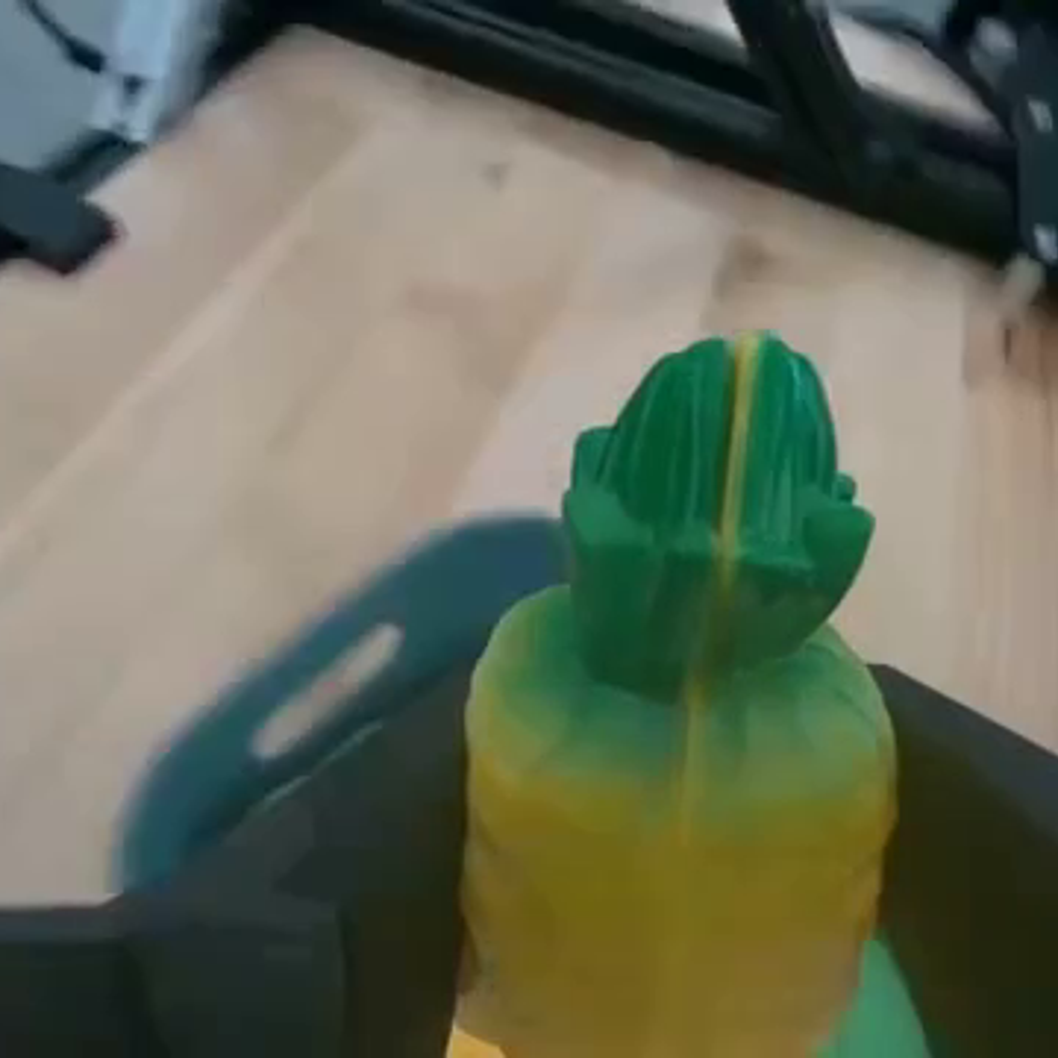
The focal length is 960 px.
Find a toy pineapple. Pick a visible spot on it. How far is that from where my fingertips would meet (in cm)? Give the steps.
Where the fingertips would meet: pixel (678, 698), depth ≈ 10.9 cm
Toy pineapple: pixel (677, 733), depth ≈ 7.8 cm
Forward = object depth − fingertip depth = 7.8 − 10.9 = -3.1 cm
Right of the fingertips ≈ -0.3 cm
Down from the fingertips ≈ -0.2 cm
Distance = √(forward² + right² + down²) = √((-3.1)² + (-0.3)² + (-0.2)²) = 3.1 cm
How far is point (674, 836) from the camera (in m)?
0.076
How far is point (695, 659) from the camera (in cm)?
7.7
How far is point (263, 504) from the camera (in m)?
0.244
